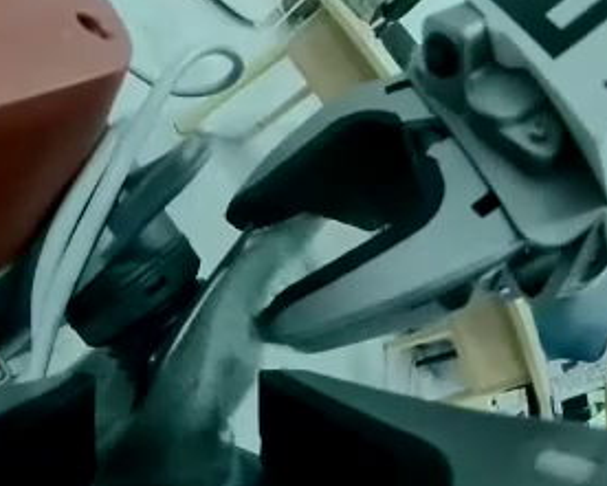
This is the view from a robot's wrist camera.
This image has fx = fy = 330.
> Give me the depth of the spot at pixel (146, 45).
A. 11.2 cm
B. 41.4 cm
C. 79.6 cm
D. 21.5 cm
C. 79.6 cm
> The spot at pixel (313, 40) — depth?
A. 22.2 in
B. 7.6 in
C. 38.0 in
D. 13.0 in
A. 22.2 in
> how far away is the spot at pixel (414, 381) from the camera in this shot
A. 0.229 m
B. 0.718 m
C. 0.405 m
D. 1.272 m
D. 1.272 m
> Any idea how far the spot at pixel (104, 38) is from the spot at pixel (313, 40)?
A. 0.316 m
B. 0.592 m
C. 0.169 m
B. 0.592 m
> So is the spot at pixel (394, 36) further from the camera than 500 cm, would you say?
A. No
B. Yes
A. No
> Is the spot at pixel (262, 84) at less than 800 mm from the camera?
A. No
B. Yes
A. No
